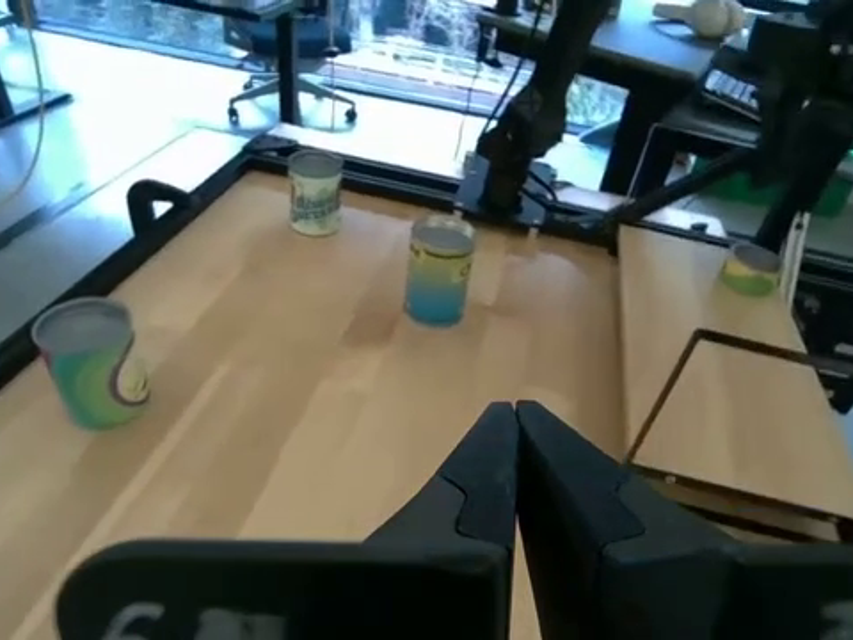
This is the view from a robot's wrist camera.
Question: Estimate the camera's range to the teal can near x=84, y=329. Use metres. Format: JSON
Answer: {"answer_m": 0.428}

